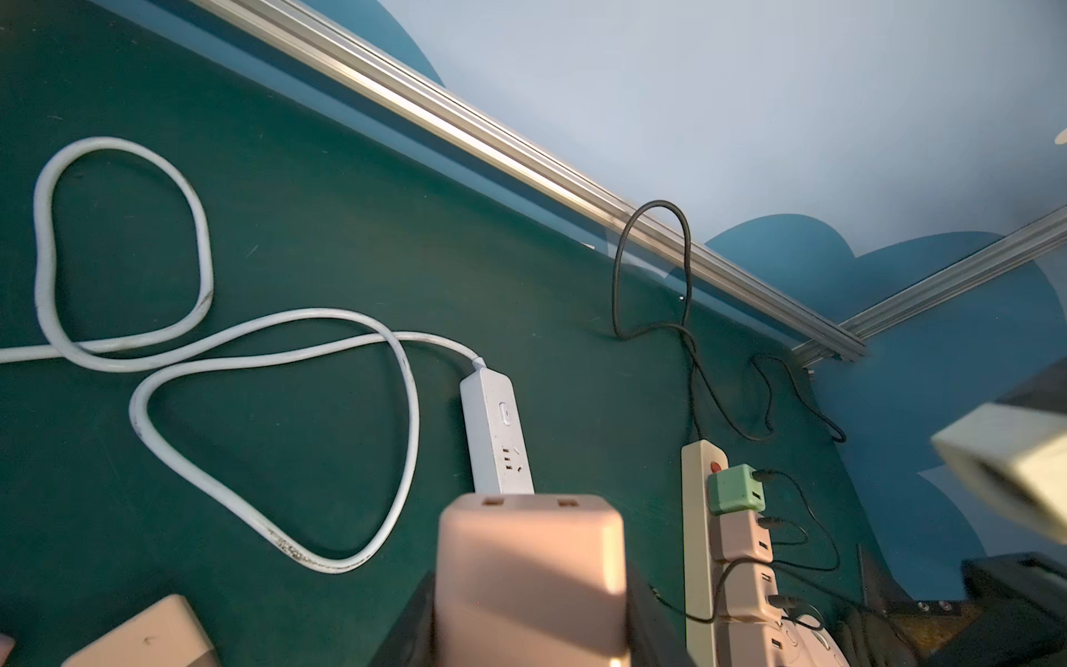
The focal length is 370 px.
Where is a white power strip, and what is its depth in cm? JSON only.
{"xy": [494, 441], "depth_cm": 28.3}
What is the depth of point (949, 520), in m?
0.56
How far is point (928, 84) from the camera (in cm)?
38.8
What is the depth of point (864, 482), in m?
0.64
